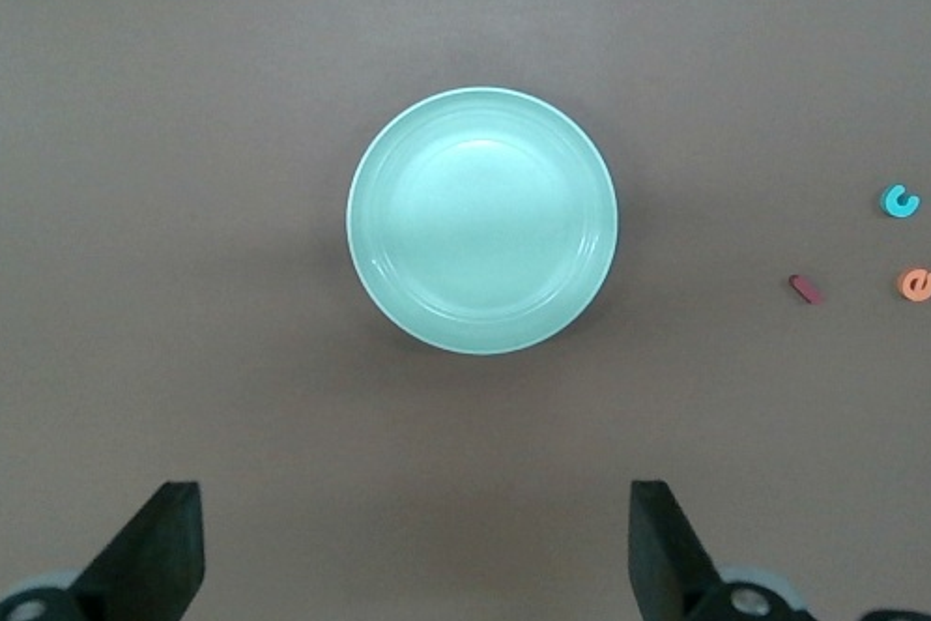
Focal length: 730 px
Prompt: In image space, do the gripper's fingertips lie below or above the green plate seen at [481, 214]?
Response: In the shot, the gripper's fingertips are below the green plate seen at [481, 214].

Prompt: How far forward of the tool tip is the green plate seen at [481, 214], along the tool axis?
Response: 388 millimeters.

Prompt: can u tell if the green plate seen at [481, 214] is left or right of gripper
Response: Easy: right.

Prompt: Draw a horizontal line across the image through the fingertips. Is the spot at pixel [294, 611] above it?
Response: No.

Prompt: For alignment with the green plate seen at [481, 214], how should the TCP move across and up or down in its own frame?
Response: You'd move 23 millimeters to the right and 35 millimeters up.

